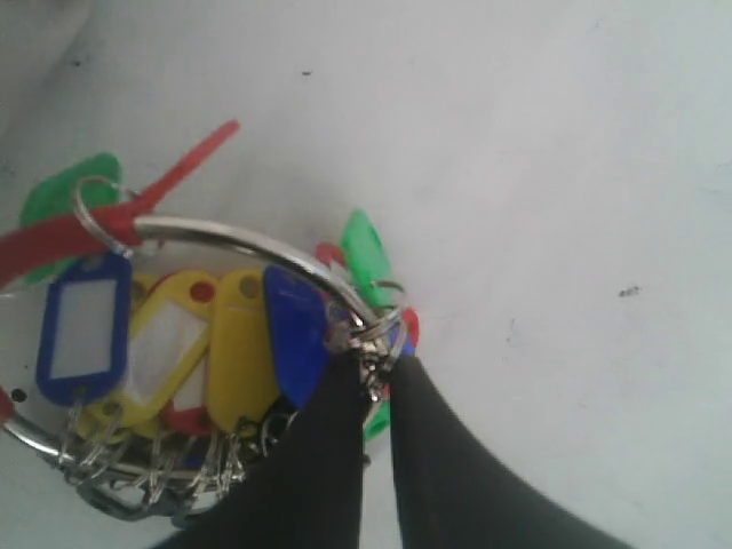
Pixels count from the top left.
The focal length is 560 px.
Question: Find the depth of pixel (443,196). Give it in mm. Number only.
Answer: 180

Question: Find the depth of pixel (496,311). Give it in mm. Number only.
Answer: 191

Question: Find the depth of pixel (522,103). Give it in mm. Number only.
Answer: 177

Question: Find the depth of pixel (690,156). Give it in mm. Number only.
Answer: 188

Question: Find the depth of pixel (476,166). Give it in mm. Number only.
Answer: 179

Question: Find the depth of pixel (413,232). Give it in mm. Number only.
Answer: 181

